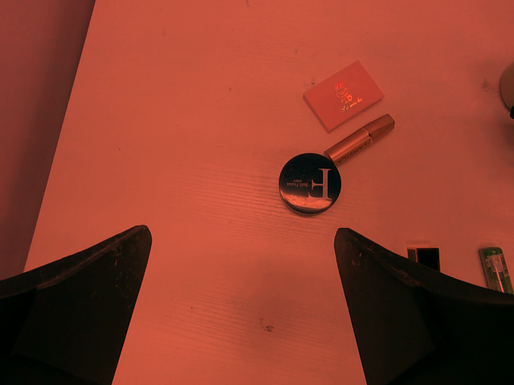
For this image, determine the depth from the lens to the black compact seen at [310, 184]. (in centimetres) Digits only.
31.7
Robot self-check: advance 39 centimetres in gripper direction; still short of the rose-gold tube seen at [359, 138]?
No.
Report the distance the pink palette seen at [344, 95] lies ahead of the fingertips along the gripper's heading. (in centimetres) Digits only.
22.6
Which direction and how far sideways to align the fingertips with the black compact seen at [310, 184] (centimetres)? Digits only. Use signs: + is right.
6.2
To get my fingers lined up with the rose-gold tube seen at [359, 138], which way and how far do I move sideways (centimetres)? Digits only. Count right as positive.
11.5
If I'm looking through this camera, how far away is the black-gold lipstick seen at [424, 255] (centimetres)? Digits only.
30.6
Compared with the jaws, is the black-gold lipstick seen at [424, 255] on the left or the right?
right
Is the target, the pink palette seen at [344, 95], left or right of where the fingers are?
right
